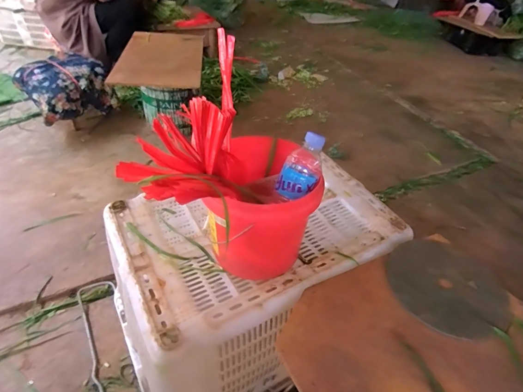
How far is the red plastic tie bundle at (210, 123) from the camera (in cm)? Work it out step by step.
Endpoints: (220, 28), (218, 197)
Physical size ≈ 24.1 cm
Size in the image = √((220 − 218)² + (197 − 28)²) = 169 px
Focal length ≈ 330 px
Depth = focal length × physical size ÷ size in the image = 330 × 24.1 ÷ 169 = 47.1 cm
